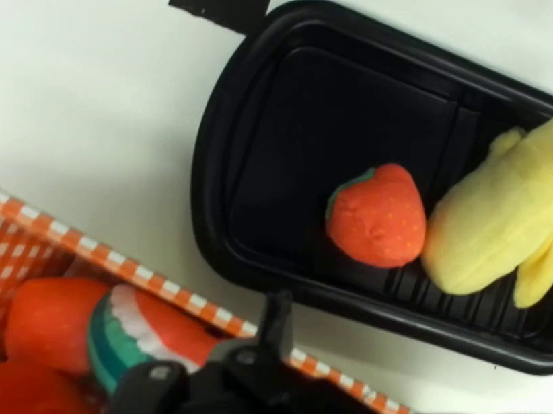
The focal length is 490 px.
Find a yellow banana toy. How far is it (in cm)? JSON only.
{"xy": [500, 208], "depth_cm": 23.9}
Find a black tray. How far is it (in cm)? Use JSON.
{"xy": [297, 121], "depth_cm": 27.7}
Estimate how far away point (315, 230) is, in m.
0.282
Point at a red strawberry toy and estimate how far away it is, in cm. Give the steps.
Location: (379, 218)
Endpoints: (355, 178), (400, 266)
Apparent size = √((400 - 355)² + (266 - 178)²) = 99 px
Real size ≈ 5.0 cm
Distance from the camera = focal length × real size / apparent size = 490 × 5.0 / 99 = 24.7 cm
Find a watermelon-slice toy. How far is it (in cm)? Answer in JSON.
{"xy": [153, 322], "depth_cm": 18.8}
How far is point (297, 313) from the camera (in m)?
0.285
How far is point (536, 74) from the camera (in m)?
0.305
